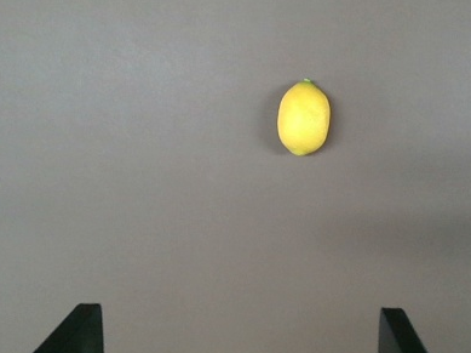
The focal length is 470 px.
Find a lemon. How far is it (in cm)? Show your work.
Pixel: (304, 110)
Edge pixels: (303, 80), (303, 154)
Size in pixels = 154 - 80 = 74 px
Real size ≈ 8.9 cm
Depth = focal length · real size / size in pixels = 470 · 8.9 / 74 = 56.5 cm
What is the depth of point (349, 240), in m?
0.620
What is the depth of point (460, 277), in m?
0.619
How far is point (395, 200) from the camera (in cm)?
61.3
